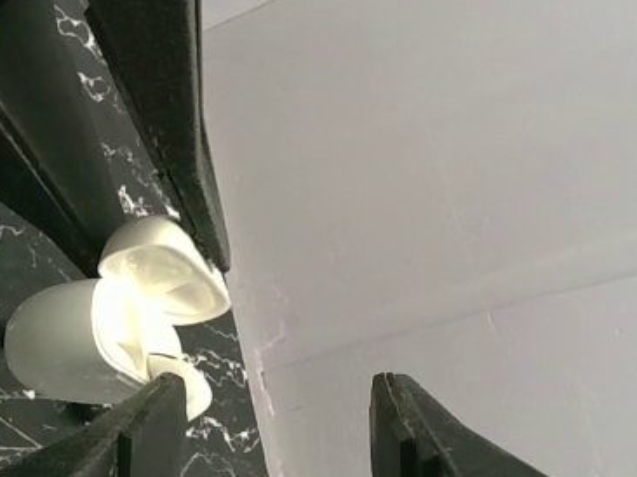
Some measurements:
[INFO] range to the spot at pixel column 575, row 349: 60 cm
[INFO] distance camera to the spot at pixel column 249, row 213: 73 cm
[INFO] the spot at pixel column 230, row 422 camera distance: 57 cm
